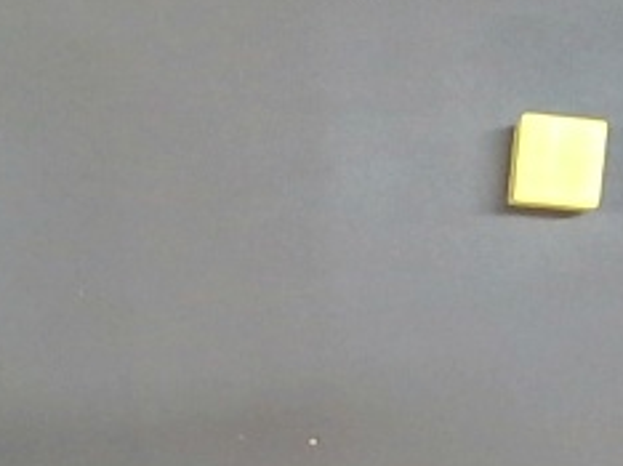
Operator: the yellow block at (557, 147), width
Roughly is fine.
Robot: 0.05 m.
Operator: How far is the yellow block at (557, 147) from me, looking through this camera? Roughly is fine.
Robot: 0.58 m.
